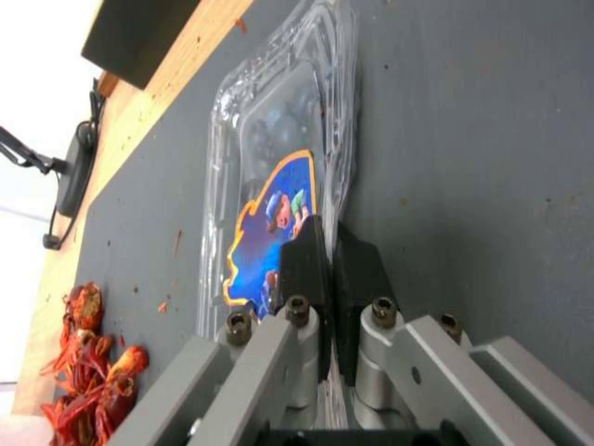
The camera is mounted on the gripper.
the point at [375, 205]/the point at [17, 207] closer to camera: point at [375, 205]
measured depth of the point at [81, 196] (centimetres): 56.2
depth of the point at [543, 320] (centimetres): 9.2
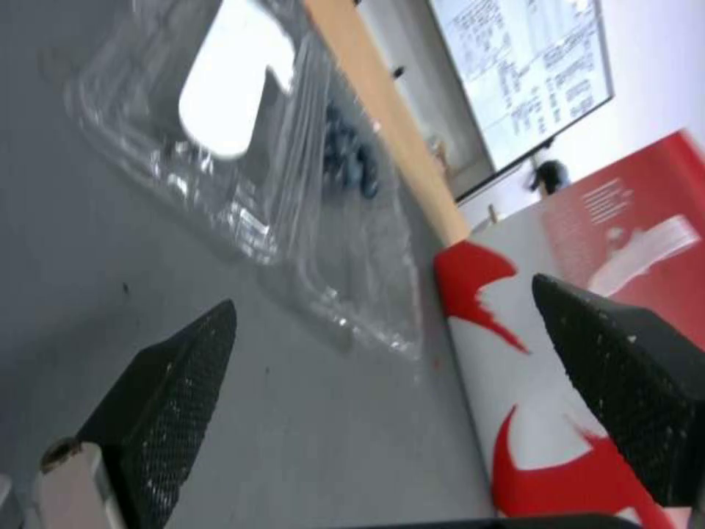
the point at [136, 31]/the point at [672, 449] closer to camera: point at [672, 449]
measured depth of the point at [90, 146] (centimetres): 13.8
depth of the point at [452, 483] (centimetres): 33.2
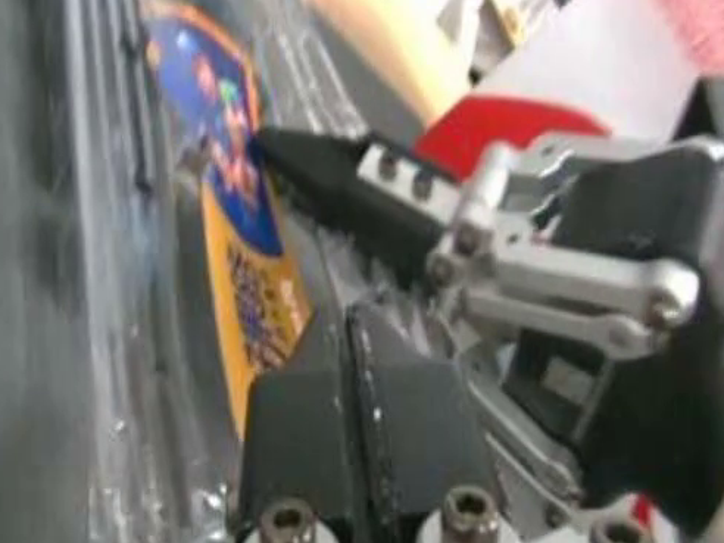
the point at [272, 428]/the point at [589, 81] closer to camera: point at [272, 428]
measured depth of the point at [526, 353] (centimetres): 19.3
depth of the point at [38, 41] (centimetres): 18.7
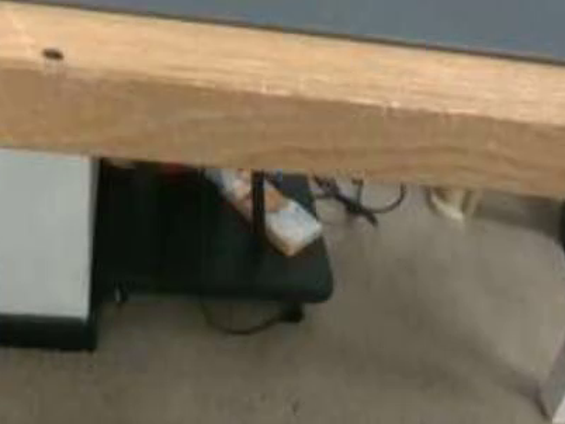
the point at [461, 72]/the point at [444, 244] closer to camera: point at [461, 72]
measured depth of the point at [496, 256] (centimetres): 153.6
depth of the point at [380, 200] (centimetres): 157.7
